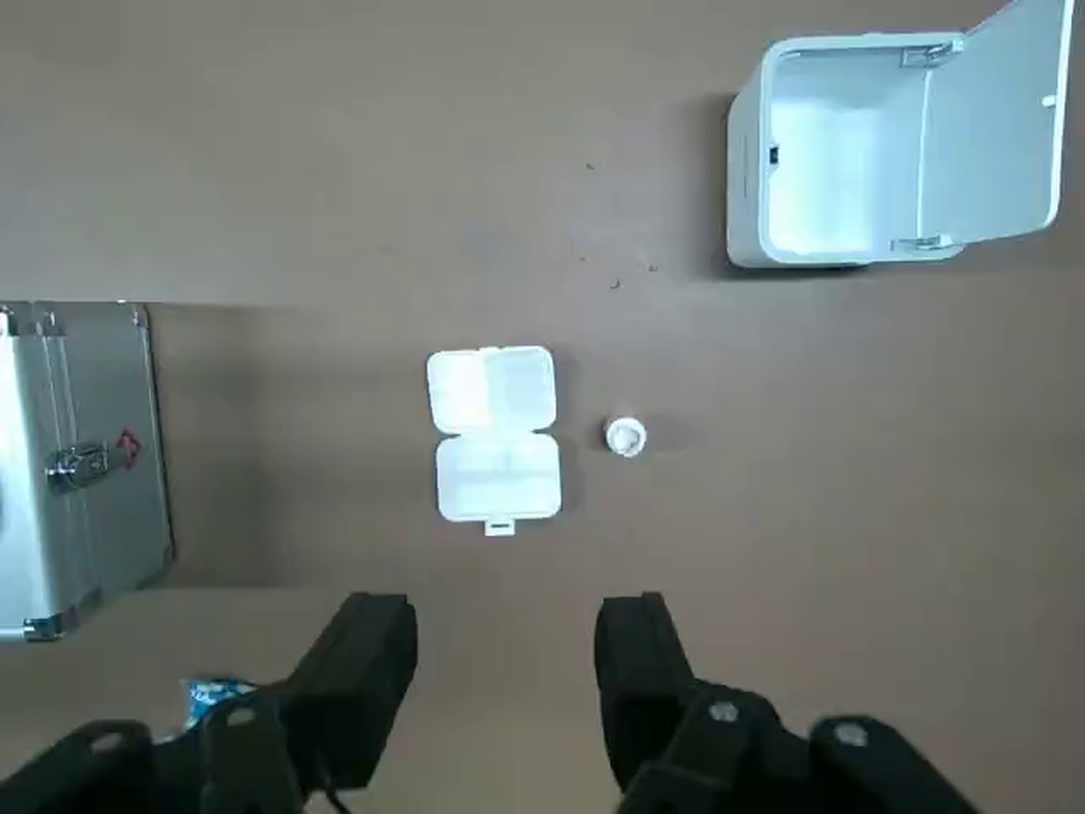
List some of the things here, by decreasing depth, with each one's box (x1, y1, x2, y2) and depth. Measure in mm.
1. blue plastic packet: [185, 677, 258, 729]; 620 mm
2. small white plastic case: [427, 346, 561, 536]; 593 mm
3. white bottle cap: [604, 415, 646, 458]; 572 mm
4. white storage box: [727, 0, 1073, 268]; 547 mm
5. silver metal case: [0, 302, 175, 641]; 502 mm

